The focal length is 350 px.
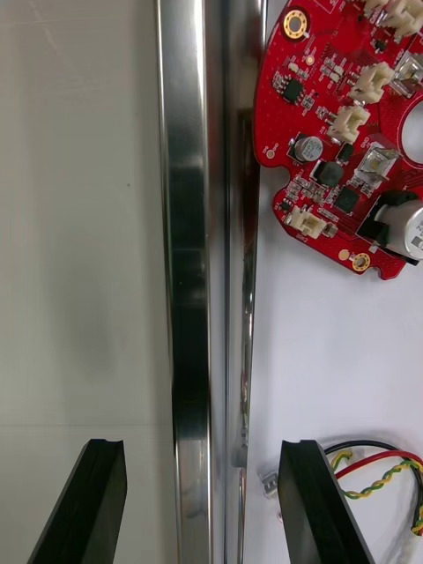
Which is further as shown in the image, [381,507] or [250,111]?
[381,507]

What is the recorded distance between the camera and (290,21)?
0.279ft

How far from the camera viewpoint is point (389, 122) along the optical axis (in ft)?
0.317

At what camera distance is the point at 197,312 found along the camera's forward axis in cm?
8.7

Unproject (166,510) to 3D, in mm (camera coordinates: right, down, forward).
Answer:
(-16, 97, 145)

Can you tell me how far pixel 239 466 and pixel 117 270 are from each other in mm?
89

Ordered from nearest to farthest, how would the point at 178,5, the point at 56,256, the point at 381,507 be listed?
the point at 178,5
the point at 56,256
the point at 381,507

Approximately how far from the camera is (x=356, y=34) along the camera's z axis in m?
0.087

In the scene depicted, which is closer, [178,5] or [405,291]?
[178,5]

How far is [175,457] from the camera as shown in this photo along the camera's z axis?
99 mm

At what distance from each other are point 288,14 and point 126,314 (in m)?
0.098

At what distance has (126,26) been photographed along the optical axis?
99 mm

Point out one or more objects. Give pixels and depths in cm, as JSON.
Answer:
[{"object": "round red circuit board", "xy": [343, 133], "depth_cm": 9.0}]

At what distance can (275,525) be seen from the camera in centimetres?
14.5

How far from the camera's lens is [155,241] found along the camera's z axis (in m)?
0.115

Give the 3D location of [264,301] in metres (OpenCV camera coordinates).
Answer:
(0.021, 0.007, 0.120)

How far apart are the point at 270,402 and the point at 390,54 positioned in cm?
11.5
